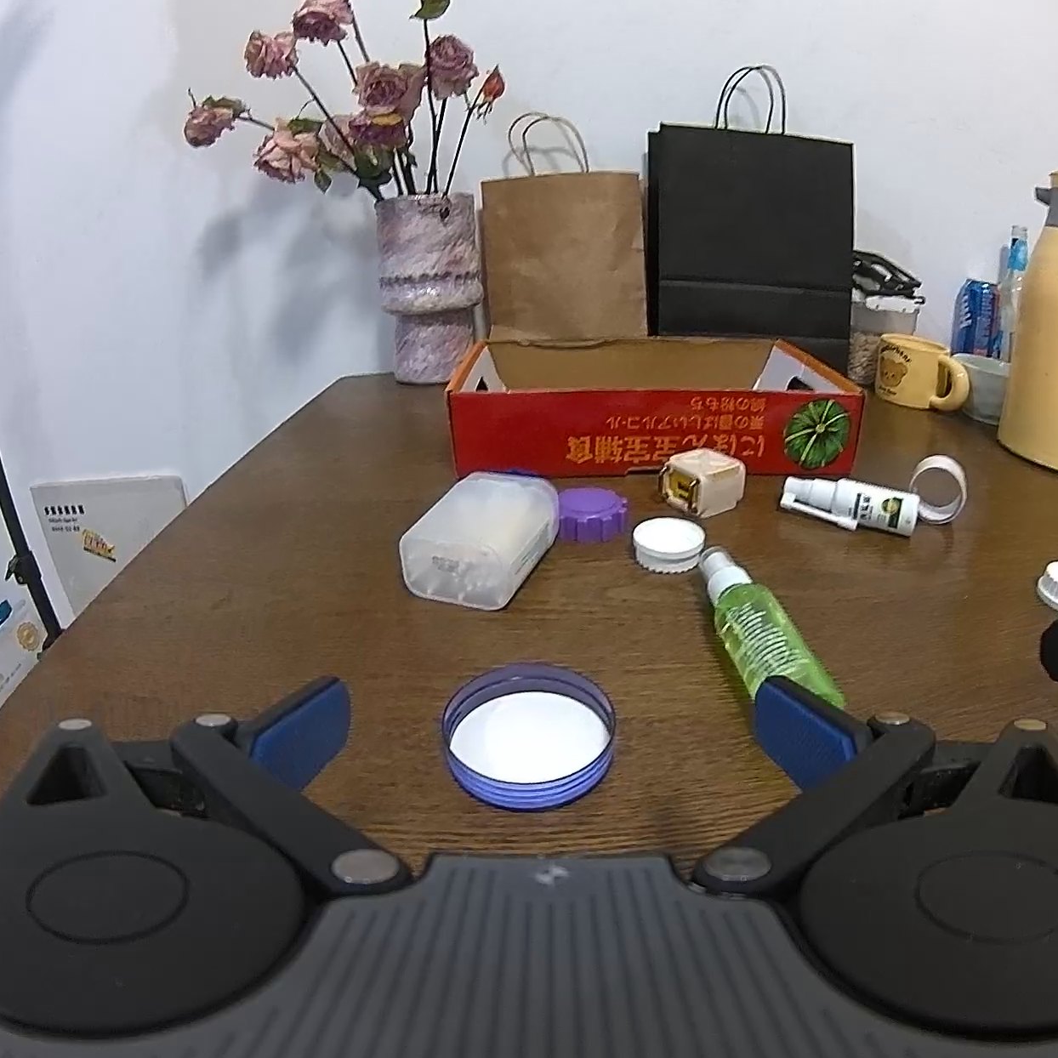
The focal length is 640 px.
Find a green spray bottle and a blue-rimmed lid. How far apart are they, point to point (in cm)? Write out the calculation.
Green spray bottle: pixel (759, 634), depth ≈ 26.3 cm
Blue-rimmed lid: pixel (526, 685), depth ≈ 27.2 cm
Gap across the image ≈ 10.3 cm
Depth gap = 27.2 − 26.3 = 0.9 cm
Total distance = √(gap across the image² + depth gap²) = √(10.3² + 0.9²) = 10.3 cm
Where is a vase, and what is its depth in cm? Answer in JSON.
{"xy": [428, 236], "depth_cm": 69.2}
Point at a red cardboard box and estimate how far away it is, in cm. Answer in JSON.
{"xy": [550, 408], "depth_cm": 46.7}
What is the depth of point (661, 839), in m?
0.206
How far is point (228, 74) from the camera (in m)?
0.681
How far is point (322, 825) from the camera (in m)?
0.066
